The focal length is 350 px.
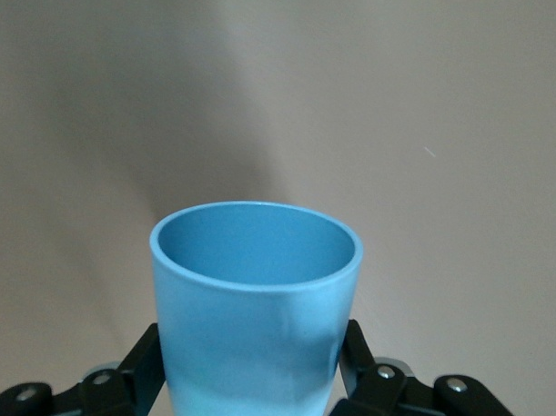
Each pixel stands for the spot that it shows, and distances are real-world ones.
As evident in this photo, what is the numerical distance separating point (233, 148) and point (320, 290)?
0.158m

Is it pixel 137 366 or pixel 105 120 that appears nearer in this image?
pixel 137 366

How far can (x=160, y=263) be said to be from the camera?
0.363ft

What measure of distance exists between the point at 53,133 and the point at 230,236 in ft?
0.549

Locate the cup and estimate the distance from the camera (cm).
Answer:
(254, 305), 10.3 cm

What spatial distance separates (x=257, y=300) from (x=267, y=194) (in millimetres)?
150

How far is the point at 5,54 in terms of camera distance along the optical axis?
0.237m

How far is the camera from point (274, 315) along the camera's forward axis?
0.105 meters

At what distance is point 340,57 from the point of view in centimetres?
24.4

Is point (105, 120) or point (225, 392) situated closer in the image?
point (225, 392)

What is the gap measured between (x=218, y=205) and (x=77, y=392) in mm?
88

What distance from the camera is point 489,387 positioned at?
10.08 inches

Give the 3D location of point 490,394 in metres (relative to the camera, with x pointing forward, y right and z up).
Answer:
(0.099, 0.061, -0.053)

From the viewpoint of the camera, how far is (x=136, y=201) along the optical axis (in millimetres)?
247

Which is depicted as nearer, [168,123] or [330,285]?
[330,285]

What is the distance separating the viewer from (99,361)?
24.8 centimetres

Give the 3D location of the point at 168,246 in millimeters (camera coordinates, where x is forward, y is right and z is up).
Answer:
(141, -44, -16)

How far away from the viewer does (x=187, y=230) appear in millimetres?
153
